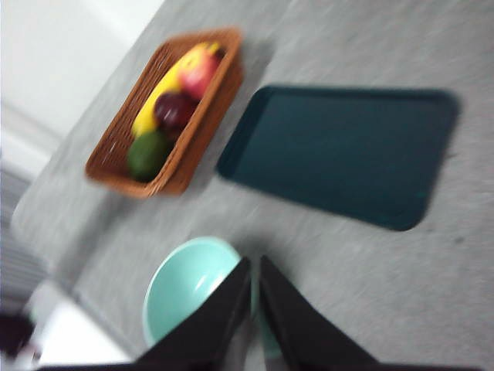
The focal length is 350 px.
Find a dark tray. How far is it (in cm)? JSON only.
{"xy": [352, 152], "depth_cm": 38.7}
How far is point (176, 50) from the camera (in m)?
0.611
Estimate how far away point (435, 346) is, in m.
0.270
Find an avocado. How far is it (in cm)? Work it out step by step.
Position in the image: (150, 150)
Endpoints: (134, 177), (160, 132)
Apparent size = √((160 − 134)² + (177 − 132)²) = 52 px
Physical size ≈ 7.5 cm
Depth = focal length × physical size ÷ apparent size = 350 × 7.5 ÷ 52 = 50.5 cm
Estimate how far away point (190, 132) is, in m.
0.452
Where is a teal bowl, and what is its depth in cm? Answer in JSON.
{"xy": [197, 266], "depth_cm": 39.0}
